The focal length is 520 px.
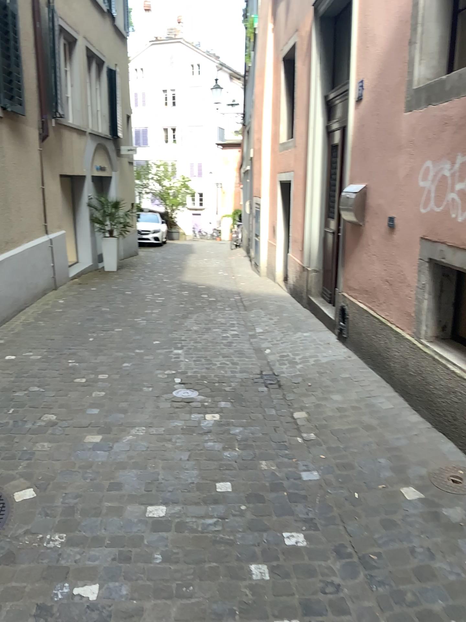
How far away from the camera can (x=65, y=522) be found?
228 cm

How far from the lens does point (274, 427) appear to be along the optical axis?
129 inches

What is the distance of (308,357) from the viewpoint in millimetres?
4617

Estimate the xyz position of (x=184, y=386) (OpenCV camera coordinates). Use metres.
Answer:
(-0.36, 0.62, 3.94)

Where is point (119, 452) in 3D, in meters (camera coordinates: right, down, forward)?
(-0.63, 0.83, 2.90)

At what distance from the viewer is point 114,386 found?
12.7ft

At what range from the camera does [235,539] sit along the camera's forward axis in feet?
7.24

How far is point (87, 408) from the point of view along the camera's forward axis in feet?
11.4

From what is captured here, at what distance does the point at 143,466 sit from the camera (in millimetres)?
2760

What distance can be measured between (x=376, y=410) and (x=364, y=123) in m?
2.51

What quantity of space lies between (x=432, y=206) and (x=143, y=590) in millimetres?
2610

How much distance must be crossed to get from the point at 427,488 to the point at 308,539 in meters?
0.71

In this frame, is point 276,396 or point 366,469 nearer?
point 366,469

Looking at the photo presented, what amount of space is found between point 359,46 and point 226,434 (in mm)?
3606

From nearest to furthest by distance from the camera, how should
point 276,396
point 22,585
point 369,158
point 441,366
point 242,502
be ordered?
point 22,585 < point 242,502 < point 441,366 < point 276,396 < point 369,158

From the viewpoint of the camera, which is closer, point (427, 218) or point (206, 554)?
point (206, 554)

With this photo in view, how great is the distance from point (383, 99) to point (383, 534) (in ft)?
10.4

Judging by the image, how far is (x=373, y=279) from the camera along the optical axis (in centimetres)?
427

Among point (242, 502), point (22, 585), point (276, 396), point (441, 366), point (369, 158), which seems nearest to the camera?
point (22, 585)

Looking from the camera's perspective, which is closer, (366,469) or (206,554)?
(206,554)

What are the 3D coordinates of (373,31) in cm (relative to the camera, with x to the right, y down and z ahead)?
(116, -223, 424)

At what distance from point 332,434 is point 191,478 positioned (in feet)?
3.15

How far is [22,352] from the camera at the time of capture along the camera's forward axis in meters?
4.60
